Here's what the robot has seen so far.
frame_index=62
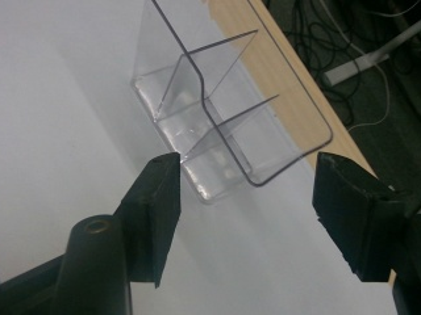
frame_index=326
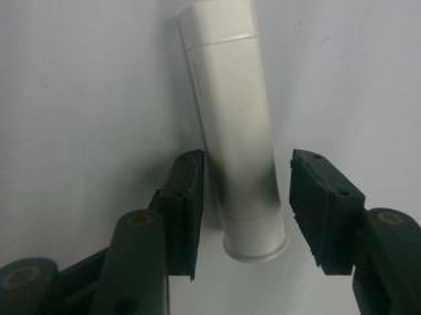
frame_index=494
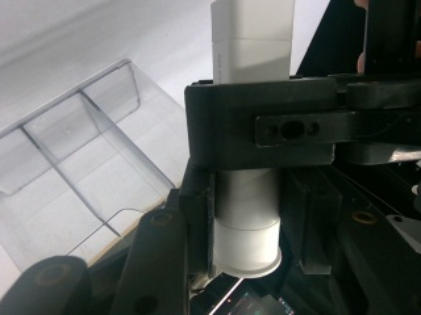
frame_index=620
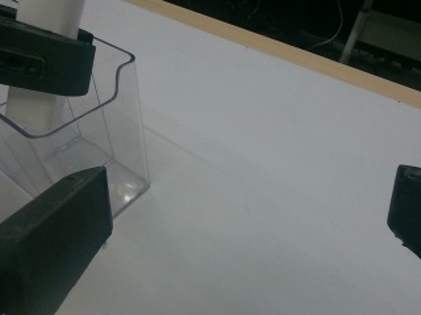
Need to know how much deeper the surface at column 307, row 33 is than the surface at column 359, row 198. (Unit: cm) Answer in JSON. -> {"answer_cm": 136.5}
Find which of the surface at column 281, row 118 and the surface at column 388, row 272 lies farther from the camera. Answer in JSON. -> {"answer": "surface at column 281, row 118"}
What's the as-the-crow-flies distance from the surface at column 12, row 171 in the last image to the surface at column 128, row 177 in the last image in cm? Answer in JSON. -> {"answer_cm": 8.3}
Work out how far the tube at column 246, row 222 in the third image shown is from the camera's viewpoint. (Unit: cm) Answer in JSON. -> {"answer_cm": 9.0}
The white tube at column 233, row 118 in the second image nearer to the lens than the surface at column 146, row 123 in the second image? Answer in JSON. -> {"answer": true}
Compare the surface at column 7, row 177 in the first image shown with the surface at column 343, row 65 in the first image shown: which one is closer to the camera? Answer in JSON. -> {"answer": "surface at column 7, row 177 in the first image shown"}
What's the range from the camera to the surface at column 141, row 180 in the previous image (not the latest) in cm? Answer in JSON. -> {"answer_cm": 16.3}
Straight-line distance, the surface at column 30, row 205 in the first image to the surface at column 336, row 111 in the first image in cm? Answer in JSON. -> {"answer_cm": 128.4}
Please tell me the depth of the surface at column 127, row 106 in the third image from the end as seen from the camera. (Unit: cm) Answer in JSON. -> {"answer_cm": 10.0}
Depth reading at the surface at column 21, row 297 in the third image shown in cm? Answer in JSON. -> {"answer_cm": 5.1}
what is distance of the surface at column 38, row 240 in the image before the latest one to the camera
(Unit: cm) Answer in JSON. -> {"answer_cm": 14.5}
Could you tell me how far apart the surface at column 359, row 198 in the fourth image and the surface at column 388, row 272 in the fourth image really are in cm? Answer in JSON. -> {"answer_cm": 5.7}
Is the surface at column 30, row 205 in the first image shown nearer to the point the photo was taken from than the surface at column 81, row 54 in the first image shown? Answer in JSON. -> {"answer": true}
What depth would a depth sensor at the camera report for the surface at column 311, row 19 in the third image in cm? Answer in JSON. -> {"answer_cm": 42.7}
